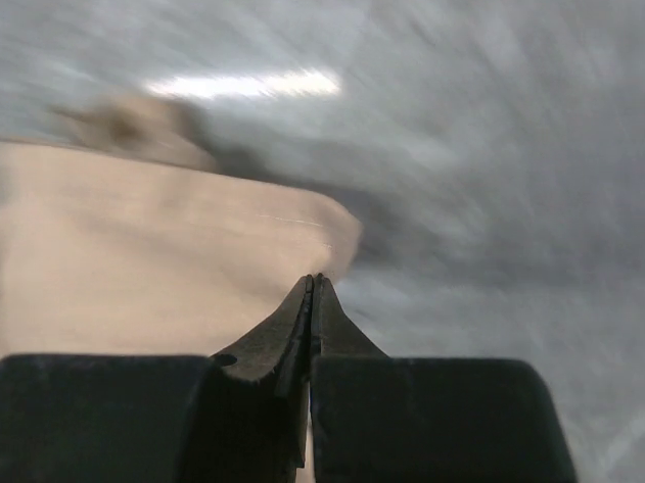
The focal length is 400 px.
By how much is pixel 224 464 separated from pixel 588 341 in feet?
0.682

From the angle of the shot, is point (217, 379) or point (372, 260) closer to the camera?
point (217, 379)

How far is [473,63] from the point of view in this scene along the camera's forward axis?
0.561 ft

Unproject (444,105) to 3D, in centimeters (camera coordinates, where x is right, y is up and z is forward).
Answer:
(5.5, 6.1, 17.8)

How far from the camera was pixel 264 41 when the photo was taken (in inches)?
7.40

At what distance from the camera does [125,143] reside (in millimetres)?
211

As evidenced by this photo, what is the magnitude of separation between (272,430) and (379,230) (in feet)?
0.493

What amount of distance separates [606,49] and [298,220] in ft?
0.473

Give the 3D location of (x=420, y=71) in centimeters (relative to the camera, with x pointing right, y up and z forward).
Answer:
(4.4, 7.6, 17.7)

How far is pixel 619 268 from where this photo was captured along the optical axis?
0.180 metres

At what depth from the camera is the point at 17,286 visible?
241mm

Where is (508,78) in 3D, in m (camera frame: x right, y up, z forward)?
(0.080, 0.070, 0.170)

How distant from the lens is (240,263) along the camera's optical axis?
0.613 ft

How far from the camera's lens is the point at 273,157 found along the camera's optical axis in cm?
20.2

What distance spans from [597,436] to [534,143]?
15.6 centimetres

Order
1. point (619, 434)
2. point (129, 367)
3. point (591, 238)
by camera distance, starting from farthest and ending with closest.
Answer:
point (619, 434), point (591, 238), point (129, 367)

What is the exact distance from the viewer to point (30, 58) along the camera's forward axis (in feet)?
0.713

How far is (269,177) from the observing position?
206 millimetres

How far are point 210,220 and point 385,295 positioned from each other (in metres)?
0.096

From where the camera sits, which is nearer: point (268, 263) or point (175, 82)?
point (268, 263)

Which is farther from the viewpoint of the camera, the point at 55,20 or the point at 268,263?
the point at 55,20

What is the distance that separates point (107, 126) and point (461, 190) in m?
0.186

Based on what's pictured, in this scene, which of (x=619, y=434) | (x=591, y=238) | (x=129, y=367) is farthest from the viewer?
(x=619, y=434)
